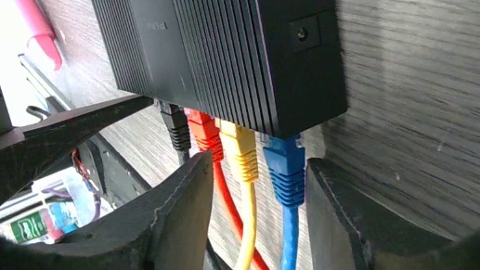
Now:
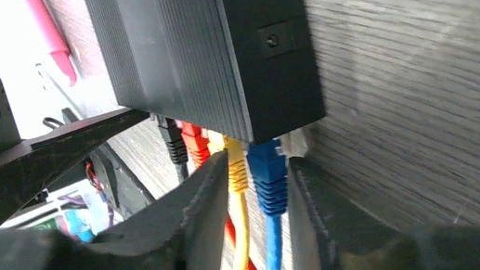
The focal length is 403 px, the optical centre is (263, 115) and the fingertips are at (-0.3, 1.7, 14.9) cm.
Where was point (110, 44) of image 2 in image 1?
[114, 26]
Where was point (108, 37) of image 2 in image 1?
[111, 19]
